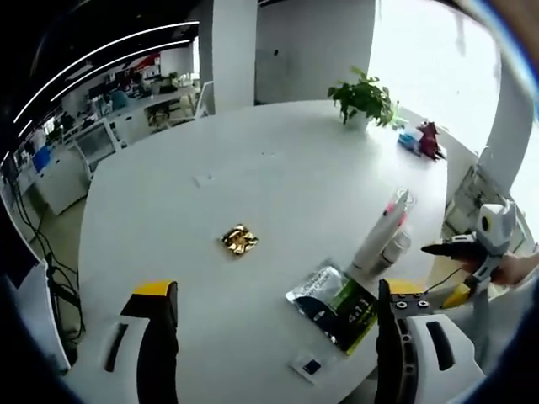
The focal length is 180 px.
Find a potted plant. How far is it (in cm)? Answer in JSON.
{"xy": [365, 101], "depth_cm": 70.8}
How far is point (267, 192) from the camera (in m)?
0.456
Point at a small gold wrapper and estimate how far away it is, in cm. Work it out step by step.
Position in the image: (238, 240)
Edges: (229, 250), (249, 230)
Size in pixels = √((249 - 229)² + (250 - 230)²) = 28 px
Real size ≈ 5.8 cm
Distance from the camera = focal length · real size / size in pixels = 180 · 5.8 / 28 = 37.3 cm
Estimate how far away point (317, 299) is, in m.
0.265
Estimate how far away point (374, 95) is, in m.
0.676
